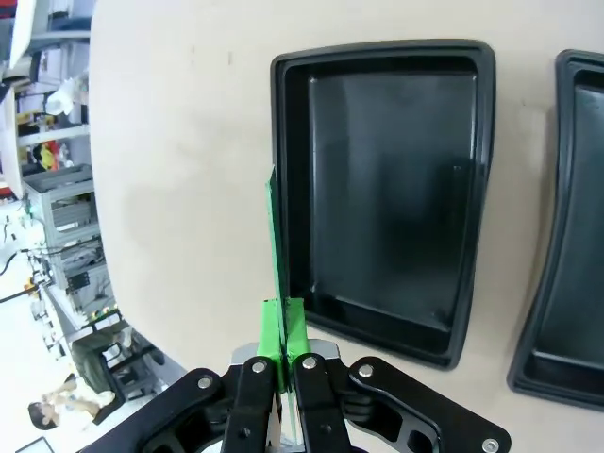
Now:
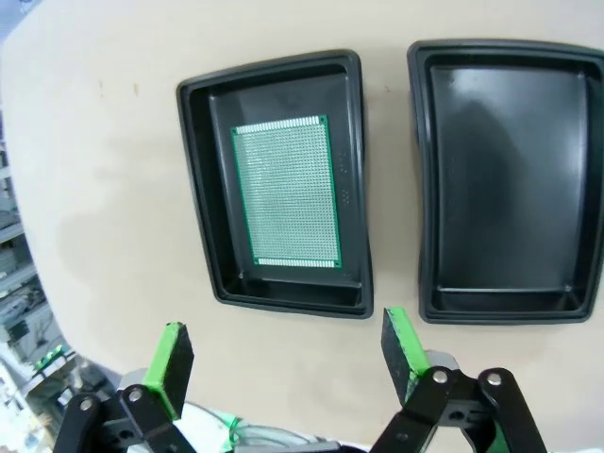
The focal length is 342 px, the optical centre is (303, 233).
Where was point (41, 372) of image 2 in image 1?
[93, 324]
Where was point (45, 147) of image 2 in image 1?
[124, 110]
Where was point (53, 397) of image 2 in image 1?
[98, 350]
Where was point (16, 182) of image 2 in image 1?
[92, 141]
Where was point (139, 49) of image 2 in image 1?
[234, 16]
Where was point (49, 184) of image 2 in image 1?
[123, 148]
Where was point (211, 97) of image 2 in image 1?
[311, 79]
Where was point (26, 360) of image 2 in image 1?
[81, 309]
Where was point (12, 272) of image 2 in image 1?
[84, 224]
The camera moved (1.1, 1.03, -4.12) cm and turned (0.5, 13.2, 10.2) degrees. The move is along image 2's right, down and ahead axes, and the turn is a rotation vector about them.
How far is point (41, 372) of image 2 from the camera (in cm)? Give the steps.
In image 1: (93, 324)
Lens distortion: too large to triangulate
Depth by eye ≈ 161.4 cm
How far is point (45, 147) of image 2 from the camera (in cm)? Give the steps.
In image 1: (124, 110)
Lens distortion: too large to triangulate
Depth by eye ≈ 36.0 cm
